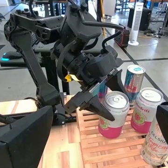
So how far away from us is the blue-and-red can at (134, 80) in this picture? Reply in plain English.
From the viewpoint of this photo, the blue-and-red can at (134, 80) is 434 millimetres away.

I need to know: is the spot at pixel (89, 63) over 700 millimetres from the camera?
nope

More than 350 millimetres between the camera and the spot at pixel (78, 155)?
yep

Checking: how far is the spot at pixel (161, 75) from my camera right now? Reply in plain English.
From the lens, the spot at pixel (161, 75) is about 2472 millimetres away.

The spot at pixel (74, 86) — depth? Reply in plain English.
The estimated depth of the spot at pixel (74, 86) from the camera is 2187 millimetres.

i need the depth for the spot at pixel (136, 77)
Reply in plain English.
From where the picture was taken, the spot at pixel (136, 77) is about 428 millimetres away.

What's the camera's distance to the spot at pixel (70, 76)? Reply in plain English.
The camera is separated from the spot at pixel (70, 76) by 349 millimetres.

